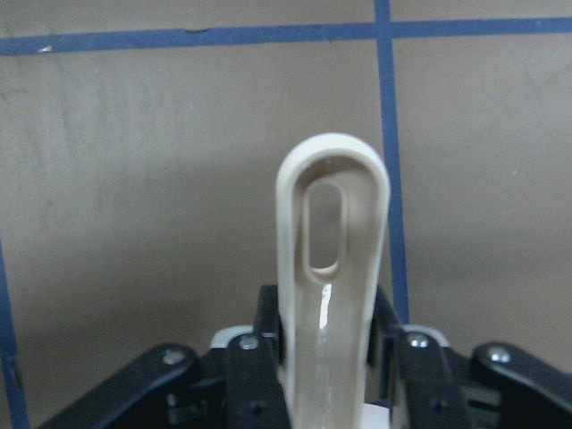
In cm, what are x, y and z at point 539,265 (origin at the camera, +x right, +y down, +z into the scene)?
(16.1, 3.4, 26.6)

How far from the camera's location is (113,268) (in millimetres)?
240

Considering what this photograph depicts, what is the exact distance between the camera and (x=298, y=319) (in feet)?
0.514

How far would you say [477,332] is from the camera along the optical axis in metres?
0.263

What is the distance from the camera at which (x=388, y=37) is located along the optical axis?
25.0cm

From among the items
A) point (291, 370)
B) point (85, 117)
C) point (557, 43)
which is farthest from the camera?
point (557, 43)

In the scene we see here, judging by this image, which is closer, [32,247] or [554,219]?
[32,247]

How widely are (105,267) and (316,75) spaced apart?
168 mm

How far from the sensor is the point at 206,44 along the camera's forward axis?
0.786ft

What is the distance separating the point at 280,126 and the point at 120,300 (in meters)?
0.139

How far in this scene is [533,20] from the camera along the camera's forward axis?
260 millimetres

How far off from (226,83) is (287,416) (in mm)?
202

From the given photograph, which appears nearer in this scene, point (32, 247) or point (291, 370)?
point (291, 370)

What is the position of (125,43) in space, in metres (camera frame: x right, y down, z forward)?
(-0.094, -0.097, 0.235)

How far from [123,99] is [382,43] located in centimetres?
15.6

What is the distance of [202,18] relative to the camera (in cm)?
23.9

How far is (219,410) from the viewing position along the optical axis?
107mm

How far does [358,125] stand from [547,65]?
12.9 centimetres

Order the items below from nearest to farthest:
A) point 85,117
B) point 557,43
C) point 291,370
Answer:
point 291,370 → point 85,117 → point 557,43

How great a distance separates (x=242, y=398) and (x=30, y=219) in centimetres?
20.6

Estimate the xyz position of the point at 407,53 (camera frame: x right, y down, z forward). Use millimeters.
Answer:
(72, -98, 252)

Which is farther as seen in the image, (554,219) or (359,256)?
(554,219)

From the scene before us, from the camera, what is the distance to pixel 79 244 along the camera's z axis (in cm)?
23.7
